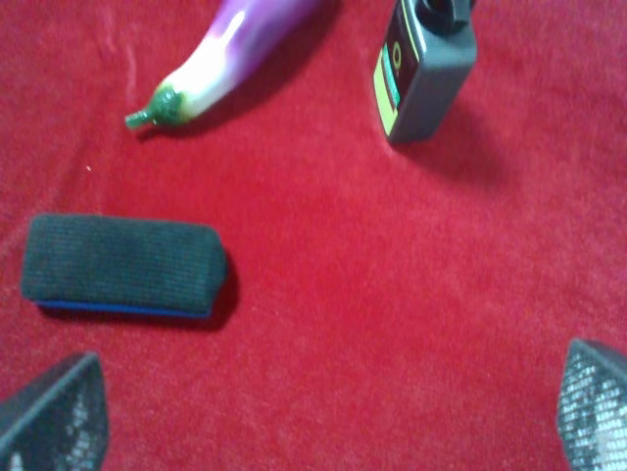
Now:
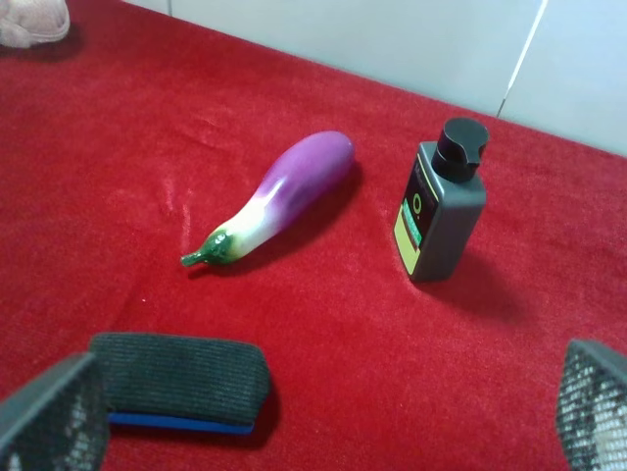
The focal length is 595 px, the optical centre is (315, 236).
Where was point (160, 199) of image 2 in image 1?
[98, 38]
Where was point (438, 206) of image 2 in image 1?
[418, 66]
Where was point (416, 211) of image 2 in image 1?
[396, 65]
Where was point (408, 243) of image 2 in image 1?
[386, 100]
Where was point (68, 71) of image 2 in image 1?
out of view
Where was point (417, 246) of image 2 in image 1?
[395, 107]
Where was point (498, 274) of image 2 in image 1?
[487, 130]
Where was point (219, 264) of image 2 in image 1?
[170, 125]
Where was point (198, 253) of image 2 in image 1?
[144, 113]
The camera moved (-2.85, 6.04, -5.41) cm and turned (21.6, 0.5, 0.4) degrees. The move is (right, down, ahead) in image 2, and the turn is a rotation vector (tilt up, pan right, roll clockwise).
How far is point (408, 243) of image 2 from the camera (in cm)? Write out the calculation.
Same point in image 1: (386, 100)
Lens distortion: small
With the camera's turn undone = (386, 100) rotated by (-21.6, -0.5, -0.4) degrees = (380, 327)
Disparity in y = 327 - 243 = 84 px
Pixels from centre = 327 - 236 = 91 px
Depth = (focal length · move down - pixels from centre · move ahead) / disparity = (595 · 6.04 - 91 · (-5.41)) / 84 = (3593.8 - (-492.31)) / 84 = 4086.11 / 84 = 48.6 cm
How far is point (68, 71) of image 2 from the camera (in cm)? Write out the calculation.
Same point in image 1: out of view, so can't triangulate
Depth ≈ 61.3 cm
